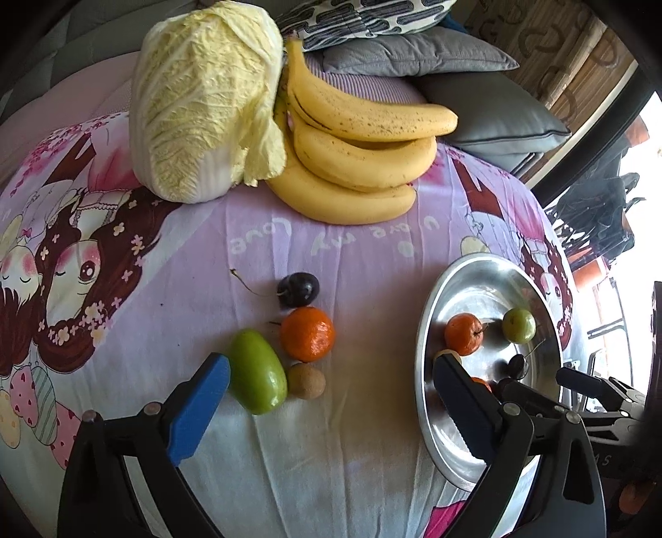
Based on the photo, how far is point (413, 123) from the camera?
0.181 m

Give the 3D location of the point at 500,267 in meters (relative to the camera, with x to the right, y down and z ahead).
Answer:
(0.183, -0.019, 0.229)

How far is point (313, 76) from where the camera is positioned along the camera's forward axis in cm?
14.0

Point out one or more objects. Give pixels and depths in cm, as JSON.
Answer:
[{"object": "mandarin", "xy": [307, 333], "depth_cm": 16.0}, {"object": "napa cabbage", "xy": [203, 99], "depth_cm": 9.7}, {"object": "small brown longan", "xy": [306, 380], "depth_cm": 15.4}, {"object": "printed purple cloth", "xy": [372, 475], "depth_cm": 14.9}, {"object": "dark cherry", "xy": [298, 288], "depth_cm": 17.3}, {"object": "green mango", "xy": [257, 371], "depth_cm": 13.9}]

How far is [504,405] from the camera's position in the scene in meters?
0.066

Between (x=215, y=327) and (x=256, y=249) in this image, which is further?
(x=256, y=249)

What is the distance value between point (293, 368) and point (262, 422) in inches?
1.81

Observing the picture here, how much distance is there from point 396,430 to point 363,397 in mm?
39

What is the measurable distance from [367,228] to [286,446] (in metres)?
0.201

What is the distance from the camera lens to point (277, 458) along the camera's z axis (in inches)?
5.60

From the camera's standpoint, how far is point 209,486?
11.9 cm

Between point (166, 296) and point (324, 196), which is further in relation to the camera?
point (324, 196)

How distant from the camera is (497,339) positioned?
22.8 cm

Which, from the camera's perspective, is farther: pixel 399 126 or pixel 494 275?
pixel 494 275

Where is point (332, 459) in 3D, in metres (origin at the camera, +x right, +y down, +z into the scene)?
(0.002, 0.125, 0.150)

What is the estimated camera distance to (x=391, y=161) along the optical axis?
0.200 m

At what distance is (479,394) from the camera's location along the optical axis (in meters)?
0.075

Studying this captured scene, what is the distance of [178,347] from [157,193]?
12.7 centimetres
